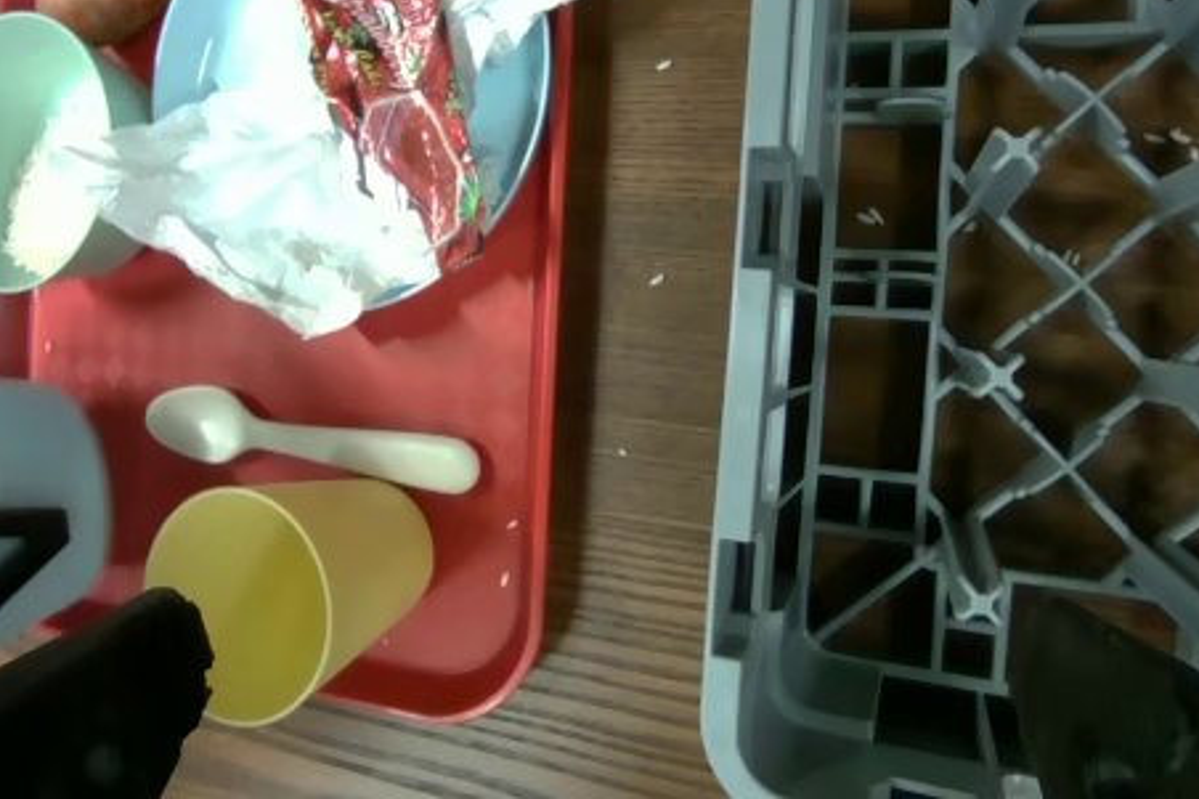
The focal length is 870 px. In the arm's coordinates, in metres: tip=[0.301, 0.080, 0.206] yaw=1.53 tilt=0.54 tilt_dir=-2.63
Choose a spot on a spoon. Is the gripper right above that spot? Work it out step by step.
Spoon: pixel (202, 423)
Spot straight below the gripper: (755, 476)
Offset right in the picture ≈ -0.252 m
Offset up in the picture ≈ -0.005 m (measured parallel to the ground, though from here the point appears above the landing spot)
Picture right, in the arm's axes = (cos(yaw), sin(yaw)) = (cos(1.53), sin(1.53)) = (0.041, 0.999)
Picture up, in the arm's axes = (-sin(yaw), cos(yaw)) = (-0.999, 0.041)
Move = offset right * picture right + offset up * picture up = -0.252 * (0.041, 0.999) + (-0.005) * (-0.999, 0.041) = (-0.005, -0.252) m
New position = tip + move = (0.301, 0.080) + (-0.005, -0.252) = (0.296, -0.172) m
Distance to move = sqrt((-0.005)^2 + (-0.252)^2) = 0.252 m
Lined up (within 0.02 m)? 0.252 >= 0.02, so no
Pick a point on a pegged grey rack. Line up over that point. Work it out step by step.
Pegged grey rack: pixel (868, 715)
Spot straight below the gripper: (755, 476)
Offset right in the picture ≈ 0.026 m
Offset up in the picture ≈ -0.076 m
Picture right, in the arm's axes = (cos(yaw), sin(yaw)) = (cos(1.53), sin(1.53)) = (0.041, 0.999)
Picture up, in the arm's axes = (-sin(yaw), cos(yaw)) = (-0.999, 0.041)
Move = offset right * picture right + offset up * picture up = 0.026 * (0.041, 0.999) + (-0.076) * (-0.999, 0.041) = (0.077, 0.023) m
New position = tip + move = (0.301, 0.080) + (0.077, 0.023) = (0.378, 0.103) m
Distance to move = sqrt(0.077^2 + 0.023^2) = 0.080 m
Lined up before moving (within 0.02 m)? 0.080 >= 0.02, so no
